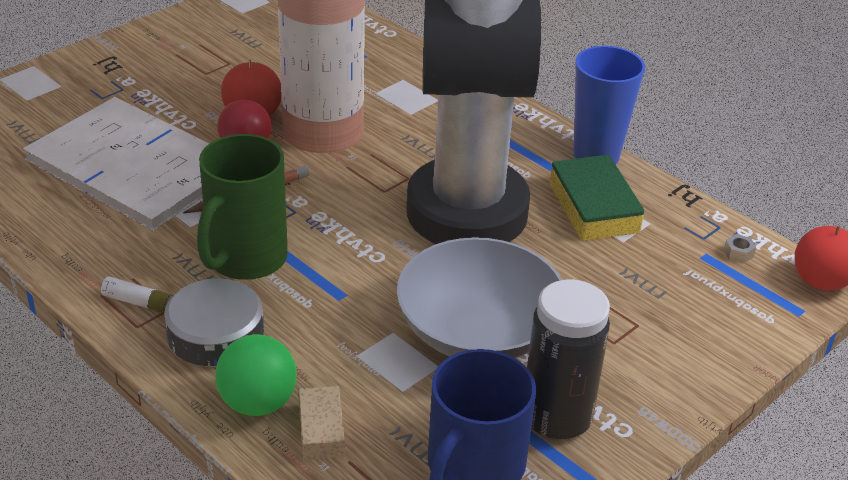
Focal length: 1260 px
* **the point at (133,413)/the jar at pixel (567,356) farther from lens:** point at (133,413)
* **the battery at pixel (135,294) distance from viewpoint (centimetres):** 114
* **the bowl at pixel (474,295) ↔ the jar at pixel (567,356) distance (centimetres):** 21
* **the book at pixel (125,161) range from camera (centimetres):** 130
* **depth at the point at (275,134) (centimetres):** 137
